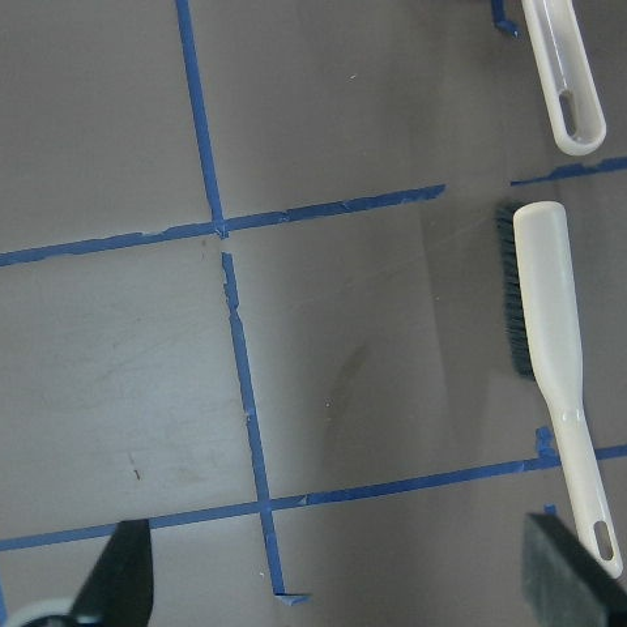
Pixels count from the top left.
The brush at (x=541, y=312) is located thirty-four centimetres from the end effector's fingertips.
